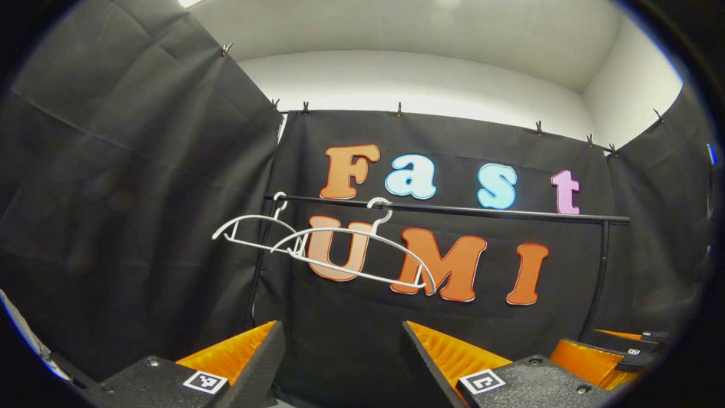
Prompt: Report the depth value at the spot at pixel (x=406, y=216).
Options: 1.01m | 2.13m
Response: 1.01m

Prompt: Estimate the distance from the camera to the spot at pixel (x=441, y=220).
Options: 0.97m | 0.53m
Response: 0.97m

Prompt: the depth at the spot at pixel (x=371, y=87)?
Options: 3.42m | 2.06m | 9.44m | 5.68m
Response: 2.06m

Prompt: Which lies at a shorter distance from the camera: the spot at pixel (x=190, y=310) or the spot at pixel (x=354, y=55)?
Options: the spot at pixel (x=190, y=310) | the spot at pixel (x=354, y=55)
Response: the spot at pixel (x=190, y=310)

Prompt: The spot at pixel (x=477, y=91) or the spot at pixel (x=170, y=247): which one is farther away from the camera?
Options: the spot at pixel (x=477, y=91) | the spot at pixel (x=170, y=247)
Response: the spot at pixel (x=477, y=91)

